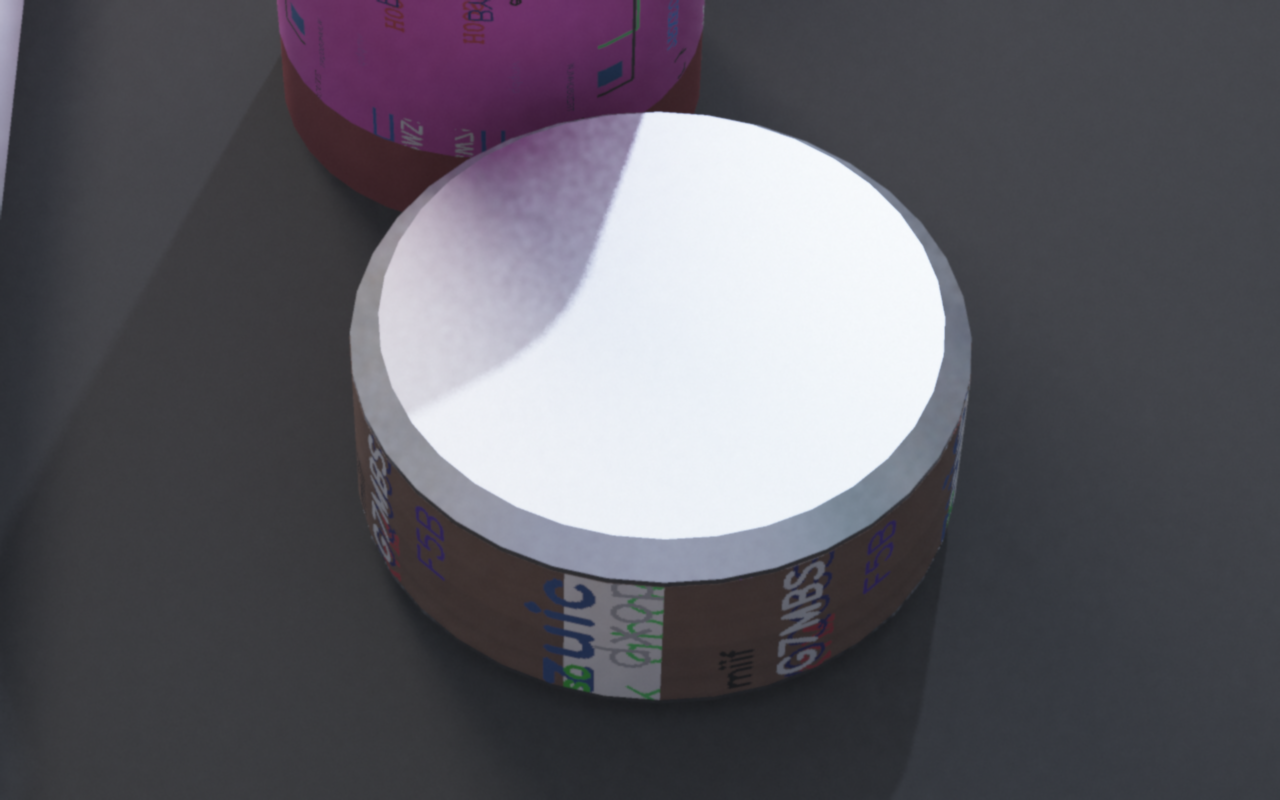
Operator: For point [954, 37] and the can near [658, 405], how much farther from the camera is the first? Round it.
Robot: The range offset of point [954, 37] beyond the can near [658, 405] is 10cm.
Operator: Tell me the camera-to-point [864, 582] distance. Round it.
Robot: Along the camera's viewing axis, point [864, 582] is 50cm out.
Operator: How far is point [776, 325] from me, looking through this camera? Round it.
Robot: From the lens, point [776, 325] is about 51cm away.
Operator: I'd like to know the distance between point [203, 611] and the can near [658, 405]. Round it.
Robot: Taking depth into account, point [203, 611] and the can near [658, 405] are 7cm apart.
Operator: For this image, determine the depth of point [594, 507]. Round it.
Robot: Point [594, 507] sits 49cm from the camera.
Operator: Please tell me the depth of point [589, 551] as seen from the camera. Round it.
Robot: Relative to the camera, point [589, 551] sits at a depth of 48cm.
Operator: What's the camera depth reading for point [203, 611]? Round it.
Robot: The range from the camera to point [203, 611] is 52cm.
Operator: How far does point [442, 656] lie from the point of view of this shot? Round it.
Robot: Measured from the camera, point [442, 656] is 51cm away.
